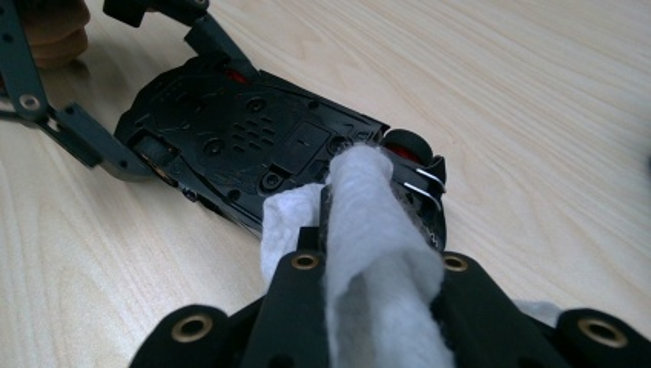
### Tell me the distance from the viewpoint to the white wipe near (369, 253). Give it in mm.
68 mm

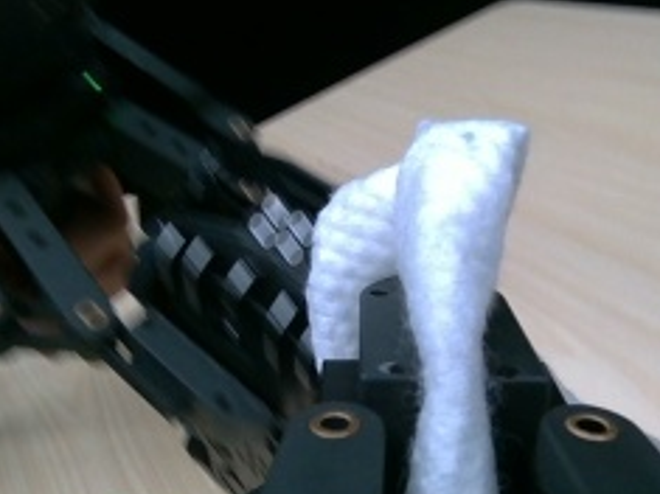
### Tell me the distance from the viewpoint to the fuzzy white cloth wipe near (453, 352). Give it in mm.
81 mm

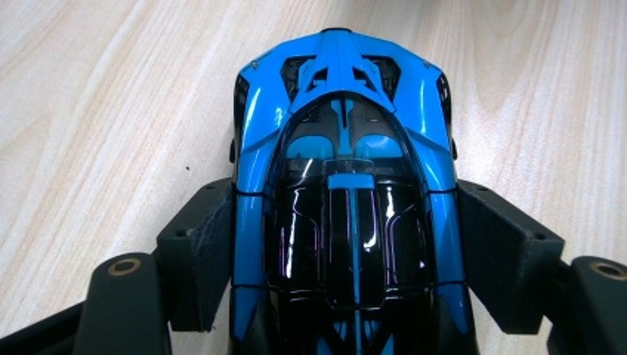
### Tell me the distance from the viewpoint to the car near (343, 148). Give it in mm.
83 mm

